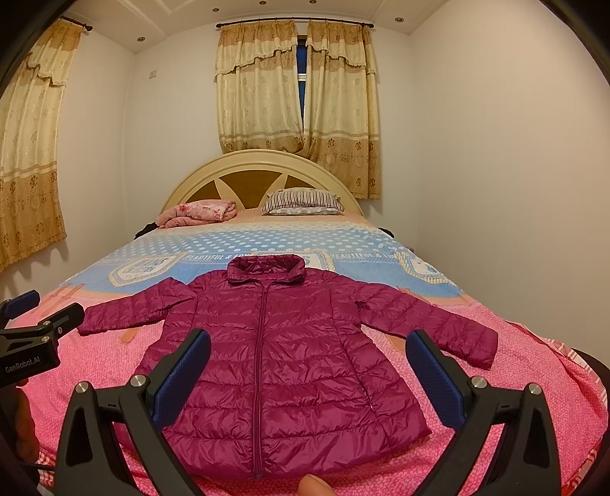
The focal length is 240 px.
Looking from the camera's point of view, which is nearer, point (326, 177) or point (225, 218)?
point (225, 218)

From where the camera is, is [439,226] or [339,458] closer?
[339,458]

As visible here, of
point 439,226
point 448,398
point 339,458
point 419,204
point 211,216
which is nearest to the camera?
point 448,398

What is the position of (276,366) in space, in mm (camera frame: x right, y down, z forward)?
(-46, 160, 341)

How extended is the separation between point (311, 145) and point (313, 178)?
304 millimetres

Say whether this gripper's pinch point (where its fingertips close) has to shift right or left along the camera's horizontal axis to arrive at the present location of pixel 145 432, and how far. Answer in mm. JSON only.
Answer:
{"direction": "left", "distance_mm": 48}

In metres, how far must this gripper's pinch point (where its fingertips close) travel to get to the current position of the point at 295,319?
0.346

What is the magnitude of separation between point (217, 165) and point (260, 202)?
20.54 inches

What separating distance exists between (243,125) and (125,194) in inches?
56.78

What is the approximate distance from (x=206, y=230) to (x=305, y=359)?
3.894ft

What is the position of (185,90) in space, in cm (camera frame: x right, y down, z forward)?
(-117.7, -169.1, 158.7)

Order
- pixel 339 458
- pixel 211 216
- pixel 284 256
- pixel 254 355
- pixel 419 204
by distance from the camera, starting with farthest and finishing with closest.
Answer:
pixel 419 204, pixel 211 216, pixel 284 256, pixel 254 355, pixel 339 458

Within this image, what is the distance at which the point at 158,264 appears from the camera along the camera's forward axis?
80.2 centimetres

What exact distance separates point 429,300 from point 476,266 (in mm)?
1118

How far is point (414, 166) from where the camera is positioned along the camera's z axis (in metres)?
1.945

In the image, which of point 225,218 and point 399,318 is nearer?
point 399,318

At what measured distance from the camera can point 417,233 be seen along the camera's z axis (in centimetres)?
213.9

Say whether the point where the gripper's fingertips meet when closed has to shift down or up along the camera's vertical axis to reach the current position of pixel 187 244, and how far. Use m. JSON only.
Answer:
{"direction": "up", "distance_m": 0.130}

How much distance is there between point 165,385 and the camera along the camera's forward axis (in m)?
0.066

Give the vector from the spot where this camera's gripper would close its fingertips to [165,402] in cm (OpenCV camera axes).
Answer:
(-5.3, 1.4, -6.6)

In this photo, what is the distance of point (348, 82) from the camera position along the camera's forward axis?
1648 mm

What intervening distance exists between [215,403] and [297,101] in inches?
84.45

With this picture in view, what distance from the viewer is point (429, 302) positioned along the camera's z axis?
21.88 inches

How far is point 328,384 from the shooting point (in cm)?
30.9

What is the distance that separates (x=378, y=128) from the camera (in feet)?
5.856

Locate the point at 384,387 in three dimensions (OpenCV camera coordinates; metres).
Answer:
(0.113, 0.181, 0.295)

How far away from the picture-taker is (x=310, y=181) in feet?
6.323
